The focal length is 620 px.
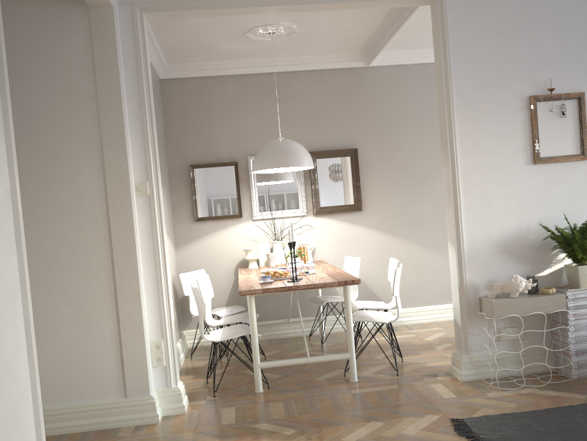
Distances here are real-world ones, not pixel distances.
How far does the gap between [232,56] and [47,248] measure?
2.89 m

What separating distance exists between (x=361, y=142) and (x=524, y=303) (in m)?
2.83

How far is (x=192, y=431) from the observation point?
364 cm

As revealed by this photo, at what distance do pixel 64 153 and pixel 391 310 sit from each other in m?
3.72

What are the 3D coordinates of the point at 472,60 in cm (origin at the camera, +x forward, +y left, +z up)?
(421, -122, 109)

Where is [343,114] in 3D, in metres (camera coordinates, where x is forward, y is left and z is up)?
(6.28, -0.51, 1.07)

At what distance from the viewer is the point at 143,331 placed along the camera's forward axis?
3.88 metres

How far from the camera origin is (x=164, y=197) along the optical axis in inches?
220

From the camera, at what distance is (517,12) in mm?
4234

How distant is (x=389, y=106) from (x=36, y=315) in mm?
3995

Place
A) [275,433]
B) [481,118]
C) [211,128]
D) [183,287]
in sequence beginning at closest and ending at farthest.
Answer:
[275,433] → [481,118] → [183,287] → [211,128]

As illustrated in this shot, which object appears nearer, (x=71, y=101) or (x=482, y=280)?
(x=71, y=101)

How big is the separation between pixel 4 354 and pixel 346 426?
230 cm

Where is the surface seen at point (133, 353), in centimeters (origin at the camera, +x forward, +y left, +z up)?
(387, 101, -84)

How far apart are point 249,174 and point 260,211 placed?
38 centimetres

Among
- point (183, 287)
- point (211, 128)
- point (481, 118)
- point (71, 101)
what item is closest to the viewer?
point (71, 101)

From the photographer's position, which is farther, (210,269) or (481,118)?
(210,269)

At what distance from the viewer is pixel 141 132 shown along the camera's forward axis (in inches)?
158

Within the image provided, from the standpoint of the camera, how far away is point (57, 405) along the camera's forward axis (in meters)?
3.84

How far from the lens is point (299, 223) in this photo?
625cm

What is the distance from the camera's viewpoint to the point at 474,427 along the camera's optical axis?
3303 mm

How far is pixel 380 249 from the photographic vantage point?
249 inches
